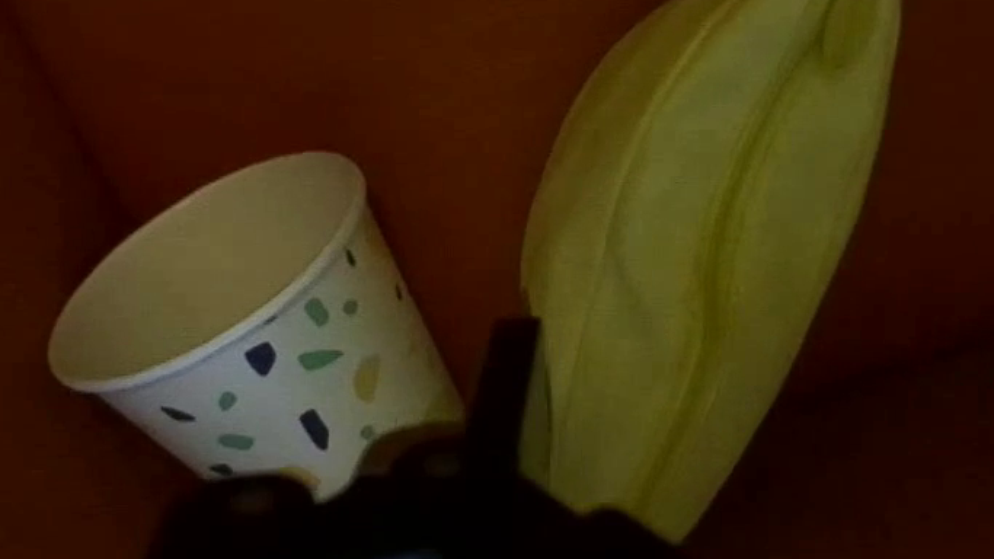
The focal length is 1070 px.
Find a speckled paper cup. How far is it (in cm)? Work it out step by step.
Location: (237, 329)
Edges: (113, 407), (402, 282)
Span in the image = √((402 - 113)² + (407 - 282)²) = 315 px
Physical span ≈ 7.9 cm
Depth = focal length · physical span / span in the image = 1070 · 7.9 / 315 = 26.8 cm
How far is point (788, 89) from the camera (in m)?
0.26
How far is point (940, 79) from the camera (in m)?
0.34
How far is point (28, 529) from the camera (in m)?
0.25
